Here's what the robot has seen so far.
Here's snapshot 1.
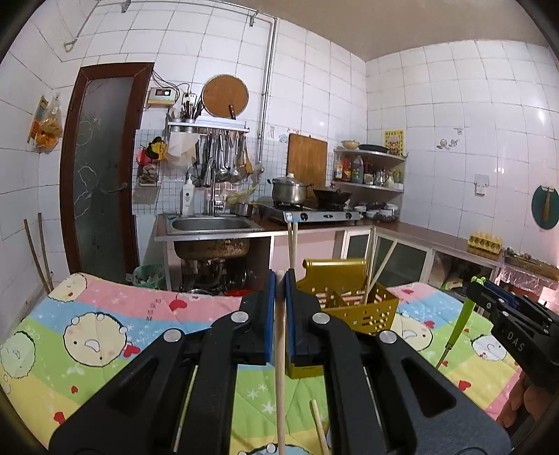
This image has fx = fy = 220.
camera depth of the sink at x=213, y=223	1.24 m
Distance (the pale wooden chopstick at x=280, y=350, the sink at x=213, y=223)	1.21 m
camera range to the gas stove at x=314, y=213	1.40 m
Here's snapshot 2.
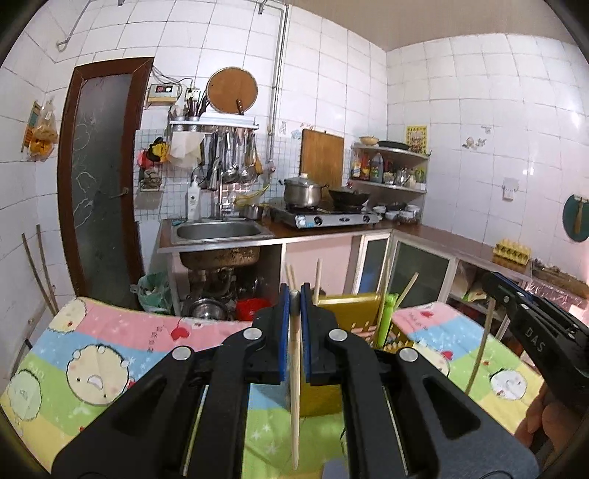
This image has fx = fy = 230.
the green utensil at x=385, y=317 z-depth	0.30 m
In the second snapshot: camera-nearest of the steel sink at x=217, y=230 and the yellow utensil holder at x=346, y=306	the yellow utensil holder
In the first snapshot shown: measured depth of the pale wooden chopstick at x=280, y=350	0.10 m
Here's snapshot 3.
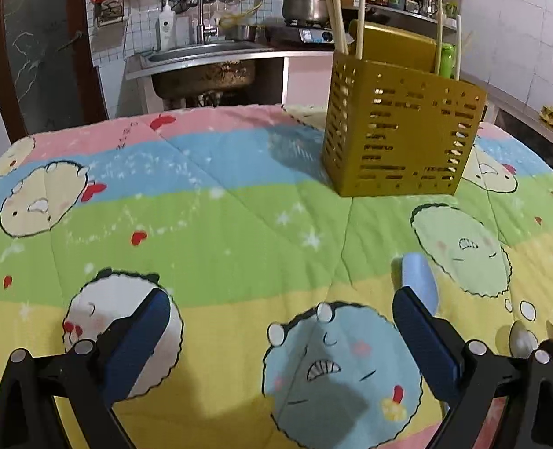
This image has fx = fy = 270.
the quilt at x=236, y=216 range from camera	0.23 m
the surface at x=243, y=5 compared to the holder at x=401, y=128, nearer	the holder at x=401, y=128
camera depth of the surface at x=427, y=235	0.21 m
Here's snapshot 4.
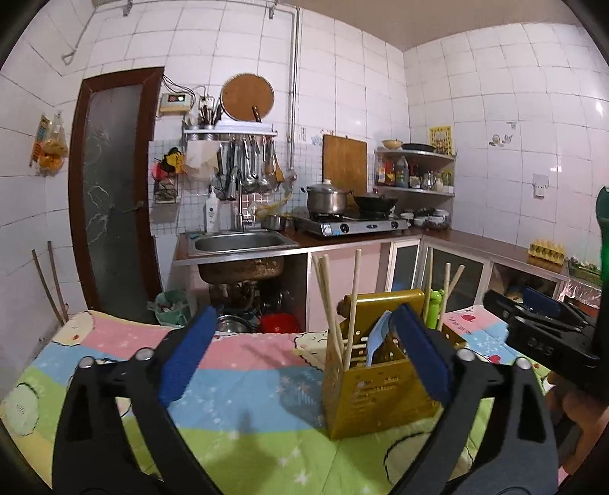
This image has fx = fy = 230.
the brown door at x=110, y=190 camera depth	1.08 m
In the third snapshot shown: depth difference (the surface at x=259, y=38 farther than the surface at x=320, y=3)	0.23 m
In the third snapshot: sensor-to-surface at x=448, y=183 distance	0.26 m
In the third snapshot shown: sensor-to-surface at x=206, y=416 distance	0.12 m
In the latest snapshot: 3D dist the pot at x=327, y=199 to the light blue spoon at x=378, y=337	1.13 m
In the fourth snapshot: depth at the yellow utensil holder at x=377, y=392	0.19 m
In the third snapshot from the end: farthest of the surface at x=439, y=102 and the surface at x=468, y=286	the surface at x=439, y=102
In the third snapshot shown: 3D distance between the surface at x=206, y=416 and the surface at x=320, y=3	1.45 m
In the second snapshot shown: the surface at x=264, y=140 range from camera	1.53 m
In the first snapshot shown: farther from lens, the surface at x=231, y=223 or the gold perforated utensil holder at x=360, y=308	the surface at x=231, y=223
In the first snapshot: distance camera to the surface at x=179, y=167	1.36 m
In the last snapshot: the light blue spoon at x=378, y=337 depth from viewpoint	0.26 m
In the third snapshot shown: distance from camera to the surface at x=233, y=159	0.29 m
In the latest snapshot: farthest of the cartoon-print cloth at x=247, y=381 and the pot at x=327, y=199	the pot
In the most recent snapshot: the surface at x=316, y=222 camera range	1.27 m
